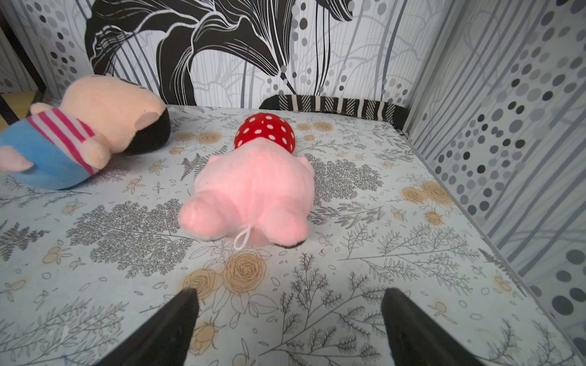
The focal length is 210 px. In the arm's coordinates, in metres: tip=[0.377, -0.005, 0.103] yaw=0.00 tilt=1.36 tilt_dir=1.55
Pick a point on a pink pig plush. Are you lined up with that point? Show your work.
Pink pig plush: at (254, 190)
Spot straight below the gripper: (281, 357)
Offset right in the image ~ -0.028 m
Offset up in the image ~ 0.076 m
Image right, in the arm's axes = (cos(yaw), sin(yaw)) = (cos(0.00), sin(0.00)) = (1.000, 0.000)
Image up, in the arm's axes = (-sin(yaw), cos(yaw)) = (0.000, 1.000)
Move = offset right * image right + offset up * image up = -0.028 * (1.000, 0.000) + 0.076 * (0.000, 1.000) = (-0.028, 0.076) m
New position = tip + move = (0.377, -0.005) + (-0.028, 0.076) = (0.349, 0.071) m
Distance to move = sqrt((-0.028)**2 + 0.076**2) = 0.081 m
Lined up (within 0.02 m)? 0.081 >= 0.02, so no
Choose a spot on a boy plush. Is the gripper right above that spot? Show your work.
Boy plush: at (78, 135)
Spot straight below the gripper: (281, 357)
Offset right in the image ~ -0.240 m
Offset up in the image ~ 0.169 m
Image right, in the arm's axes = (cos(yaw), sin(yaw)) = (cos(0.00), sin(0.00)) = (1.000, 0.000)
Image up, in the arm's axes = (-sin(yaw), cos(yaw)) = (0.000, 1.000)
Move = offset right * image right + offset up * image up = -0.240 * (1.000, 0.000) + 0.169 * (0.000, 1.000) = (-0.240, 0.169) m
New position = tip + move = (0.377, -0.005) + (-0.240, 0.169) = (0.137, 0.164) m
Distance to move = sqrt((-0.240)**2 + 0.169**2) = 0.294 m
Lined up (within 0.02 m)? 0.294 >= 0.02, so no
